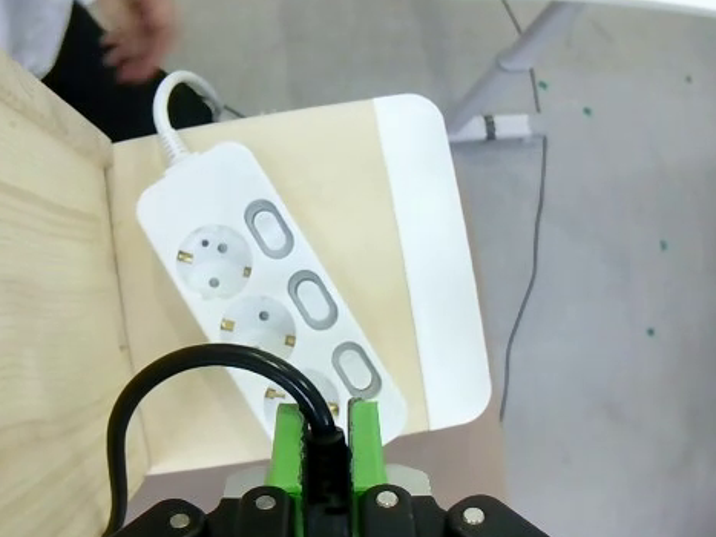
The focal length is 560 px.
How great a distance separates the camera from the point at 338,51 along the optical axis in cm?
134.6

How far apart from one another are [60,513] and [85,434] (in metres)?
0.048

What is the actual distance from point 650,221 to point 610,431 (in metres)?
0.588

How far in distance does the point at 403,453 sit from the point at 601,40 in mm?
1507

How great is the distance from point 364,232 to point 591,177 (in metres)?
1.271

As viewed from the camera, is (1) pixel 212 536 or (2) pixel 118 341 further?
(2) pixel 118 341

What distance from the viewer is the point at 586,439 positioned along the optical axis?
53.59 inches

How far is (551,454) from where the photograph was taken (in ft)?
4.423

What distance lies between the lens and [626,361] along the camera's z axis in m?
1.387

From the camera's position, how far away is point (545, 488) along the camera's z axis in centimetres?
134.1

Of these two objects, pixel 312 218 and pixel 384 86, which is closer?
pixel 312 218

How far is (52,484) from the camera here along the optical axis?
6.89 inches

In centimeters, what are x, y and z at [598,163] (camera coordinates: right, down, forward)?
(66.1, -28.8, 141.3)

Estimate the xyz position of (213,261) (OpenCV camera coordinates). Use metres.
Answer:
(-0.073, -0.004, 0.277)

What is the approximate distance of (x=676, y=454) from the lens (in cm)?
139.2

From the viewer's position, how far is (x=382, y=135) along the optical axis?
1.091 feet

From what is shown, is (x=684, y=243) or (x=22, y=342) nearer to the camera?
(x=22, y=342)
